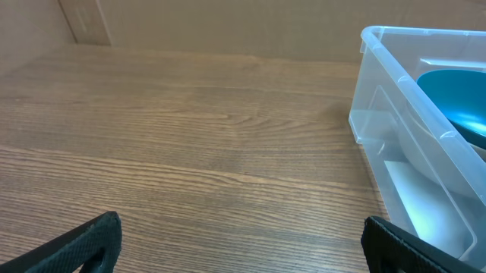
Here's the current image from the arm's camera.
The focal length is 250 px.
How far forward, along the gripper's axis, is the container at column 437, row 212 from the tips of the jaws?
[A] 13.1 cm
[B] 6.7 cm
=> [A]
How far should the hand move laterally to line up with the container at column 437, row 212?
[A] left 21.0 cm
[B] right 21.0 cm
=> [B]
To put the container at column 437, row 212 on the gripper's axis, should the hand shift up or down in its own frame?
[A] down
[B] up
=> [A]
